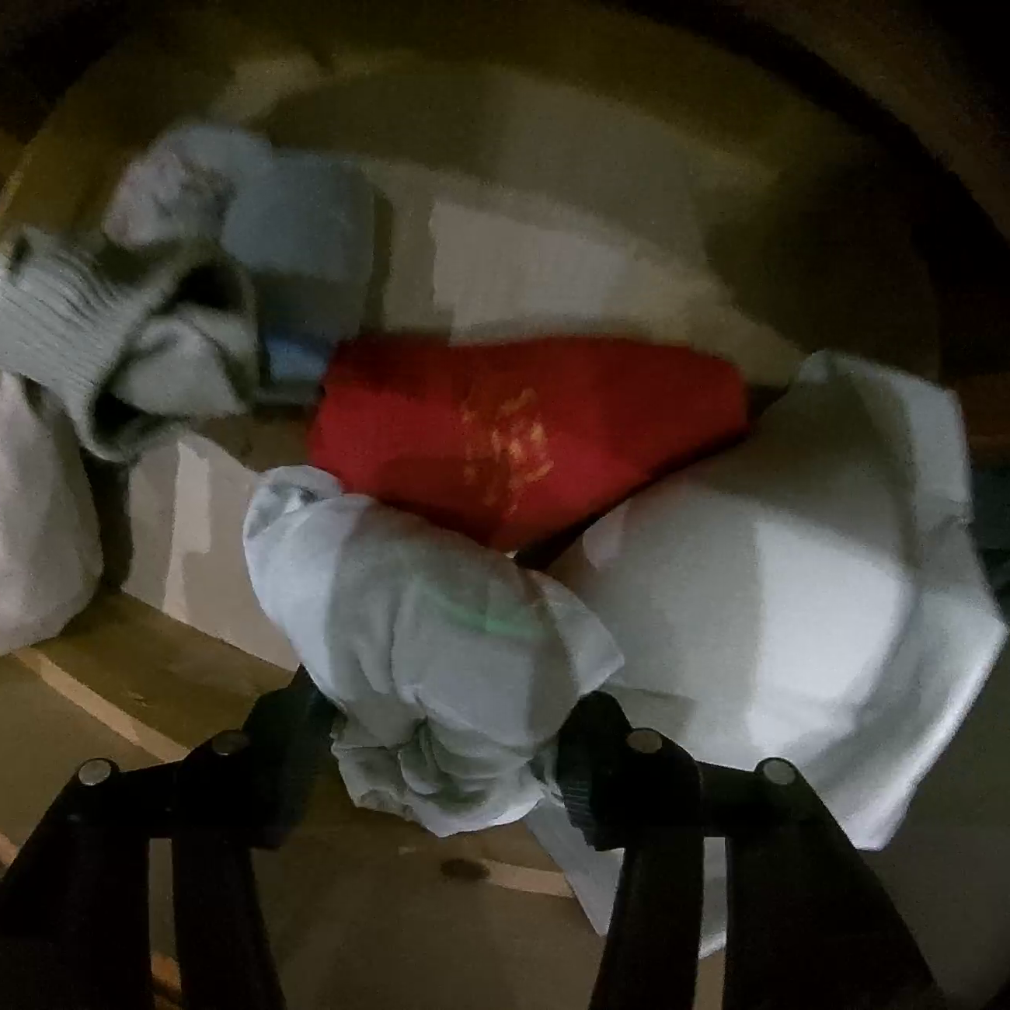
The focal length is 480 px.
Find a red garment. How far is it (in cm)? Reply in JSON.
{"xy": [506, 444], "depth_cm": 12.7}
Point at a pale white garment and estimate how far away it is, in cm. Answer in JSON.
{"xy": [795, 597], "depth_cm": 8.8}
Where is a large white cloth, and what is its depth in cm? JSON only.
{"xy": [454, 660], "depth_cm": 9.5}
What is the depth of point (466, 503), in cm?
13.1
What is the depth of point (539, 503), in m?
0.13
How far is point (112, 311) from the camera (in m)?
0.08
